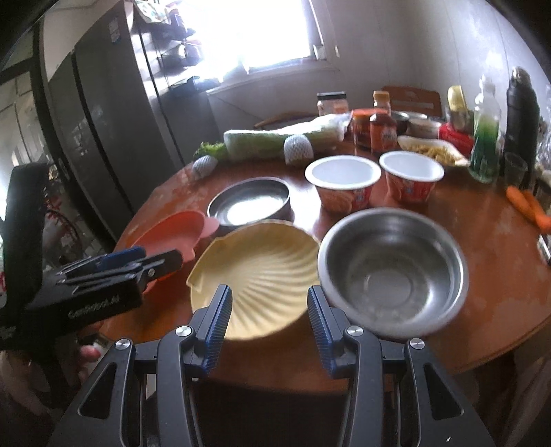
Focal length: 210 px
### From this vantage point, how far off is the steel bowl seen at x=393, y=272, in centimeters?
19.8 centimeters

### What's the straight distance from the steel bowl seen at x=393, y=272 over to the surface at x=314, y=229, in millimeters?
118 millimeters

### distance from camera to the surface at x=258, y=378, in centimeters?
15.1 centimeters

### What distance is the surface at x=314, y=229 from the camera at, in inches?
11.0 inches

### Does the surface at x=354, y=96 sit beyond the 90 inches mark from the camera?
no

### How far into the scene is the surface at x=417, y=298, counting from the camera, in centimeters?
16.6 centimeters

